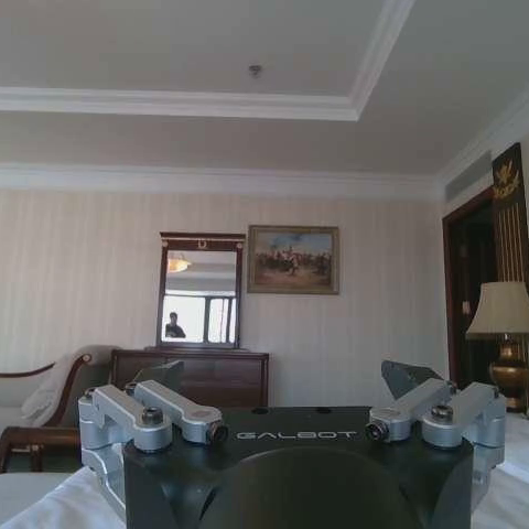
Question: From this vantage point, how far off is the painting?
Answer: 388 centimeters.

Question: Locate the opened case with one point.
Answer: The camera can't see the opened case from here.

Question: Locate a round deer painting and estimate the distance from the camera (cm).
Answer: I don't see any round deer painting in this image.

